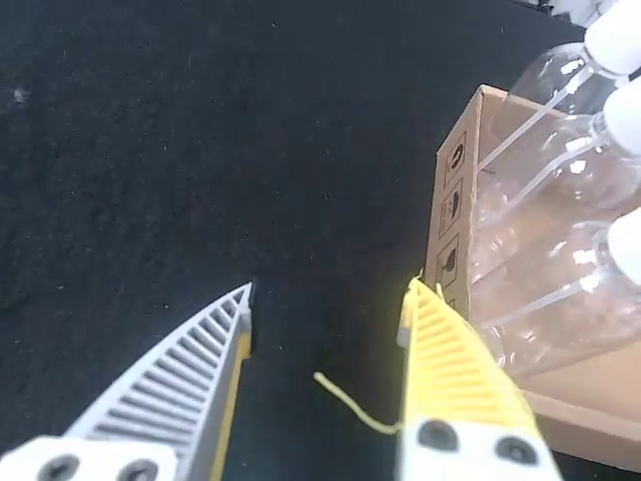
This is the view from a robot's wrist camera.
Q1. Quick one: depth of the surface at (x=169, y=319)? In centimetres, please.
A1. 19.9

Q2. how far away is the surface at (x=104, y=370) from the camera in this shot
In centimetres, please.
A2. 18.3

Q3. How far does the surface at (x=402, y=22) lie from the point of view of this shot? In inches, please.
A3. 13.7

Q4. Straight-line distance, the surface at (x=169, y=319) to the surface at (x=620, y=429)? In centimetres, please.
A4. 17.4

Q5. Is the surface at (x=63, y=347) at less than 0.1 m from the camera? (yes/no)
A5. no

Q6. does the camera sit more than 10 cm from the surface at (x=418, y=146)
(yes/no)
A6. yes

